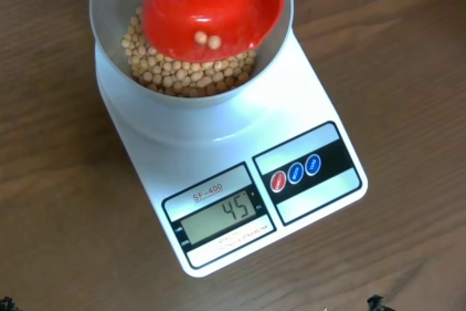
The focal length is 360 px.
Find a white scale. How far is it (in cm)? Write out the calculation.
Position in the image: (225, 166)
Edge pixels: (135, 168), (319, 81)
Size in pixels = √((319 - 135)² + (168 - 81)²) = 204 px
Physical size ≈ 15.1 cm
Depth = focal length × physical size / size in pixels = 360 × 15.1 / 204 = 26.6 cm
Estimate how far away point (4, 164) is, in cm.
27.8
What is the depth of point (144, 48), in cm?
23.9
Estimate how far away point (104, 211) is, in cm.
27.4
